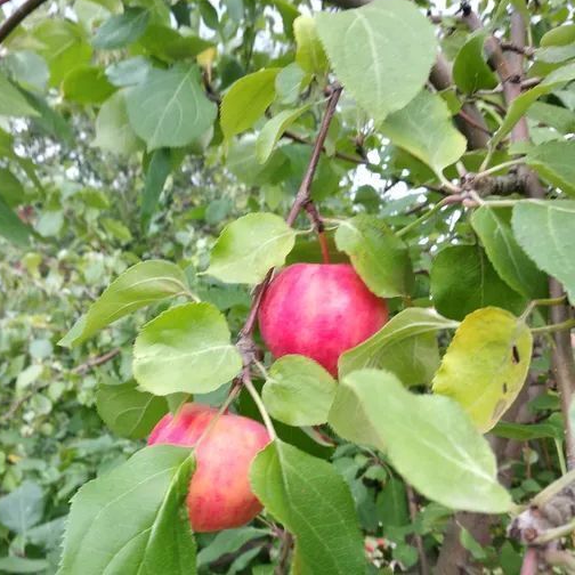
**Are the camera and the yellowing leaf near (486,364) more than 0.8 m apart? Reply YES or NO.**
NO

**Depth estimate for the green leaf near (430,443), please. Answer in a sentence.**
I'd say 0.37 m.

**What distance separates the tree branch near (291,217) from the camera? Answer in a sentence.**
I'd say 0.52 m.

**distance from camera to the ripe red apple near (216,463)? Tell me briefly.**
About 0.50 m.

